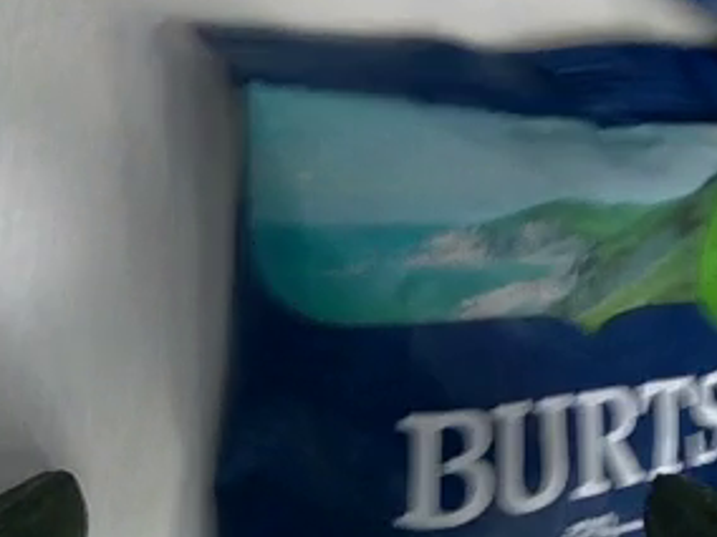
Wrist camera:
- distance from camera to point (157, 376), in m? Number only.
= 0.154
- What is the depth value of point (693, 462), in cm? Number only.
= 17.9
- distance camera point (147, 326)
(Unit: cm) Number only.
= 15.1
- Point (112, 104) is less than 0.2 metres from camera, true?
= yes
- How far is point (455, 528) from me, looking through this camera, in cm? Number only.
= 14.9
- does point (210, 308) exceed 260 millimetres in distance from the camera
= no
